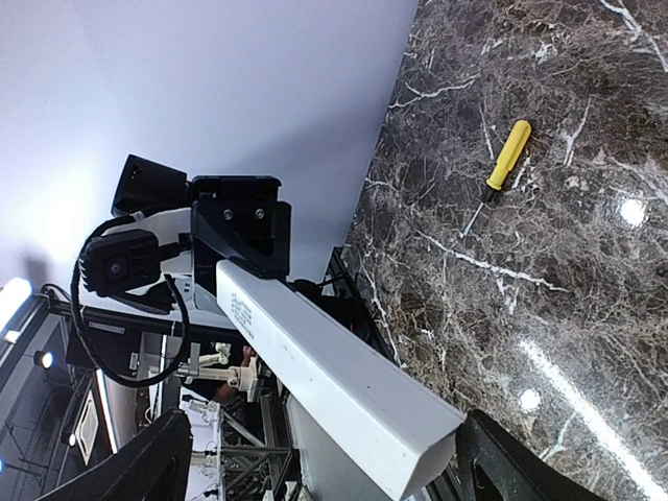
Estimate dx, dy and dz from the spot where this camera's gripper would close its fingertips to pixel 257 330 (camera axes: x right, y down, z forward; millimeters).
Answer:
(-31, -16, 64)

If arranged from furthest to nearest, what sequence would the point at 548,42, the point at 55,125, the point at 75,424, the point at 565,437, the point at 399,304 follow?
the point at 75,424 → the point at 55,125 → the point at 399,304 → the point at 548,42 → the point at 565,437

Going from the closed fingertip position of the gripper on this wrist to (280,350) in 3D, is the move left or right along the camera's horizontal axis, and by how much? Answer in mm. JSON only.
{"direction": "left", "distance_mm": 18}

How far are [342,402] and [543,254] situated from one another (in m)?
0.28

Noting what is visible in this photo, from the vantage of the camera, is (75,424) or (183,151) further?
(75,424)

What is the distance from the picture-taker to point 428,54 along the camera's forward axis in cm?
54.6

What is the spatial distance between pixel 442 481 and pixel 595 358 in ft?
0.80

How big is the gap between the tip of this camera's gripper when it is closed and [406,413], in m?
0.03

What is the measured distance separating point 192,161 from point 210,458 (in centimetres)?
318.2

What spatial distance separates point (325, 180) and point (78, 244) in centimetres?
59.7

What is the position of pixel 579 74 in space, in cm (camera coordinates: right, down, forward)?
(24.8, -17.1, 25.6)

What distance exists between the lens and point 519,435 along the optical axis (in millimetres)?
273

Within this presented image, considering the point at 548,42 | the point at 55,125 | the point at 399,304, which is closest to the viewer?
the point at 548,42

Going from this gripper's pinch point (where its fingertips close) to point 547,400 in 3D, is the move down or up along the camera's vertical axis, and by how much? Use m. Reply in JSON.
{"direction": "down", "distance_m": 0.080}

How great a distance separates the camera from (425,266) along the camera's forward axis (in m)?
0.49

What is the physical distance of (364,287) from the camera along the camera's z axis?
66.7cm

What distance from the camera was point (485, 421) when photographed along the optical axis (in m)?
0.08

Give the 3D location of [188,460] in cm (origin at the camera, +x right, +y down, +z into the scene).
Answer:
(-4.1, 6.3, 8.9)

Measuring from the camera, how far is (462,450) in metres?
0.09

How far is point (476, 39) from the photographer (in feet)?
1.37

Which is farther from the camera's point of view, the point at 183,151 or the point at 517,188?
the point at 183,151

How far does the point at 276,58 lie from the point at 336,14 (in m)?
0.15

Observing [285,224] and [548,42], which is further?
[548,42]

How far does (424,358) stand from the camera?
1.480ft

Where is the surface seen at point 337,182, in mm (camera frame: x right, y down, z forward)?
(30, -151, 771)

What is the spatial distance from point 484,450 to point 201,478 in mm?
3681

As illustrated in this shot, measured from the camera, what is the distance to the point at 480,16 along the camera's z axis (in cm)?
40.7
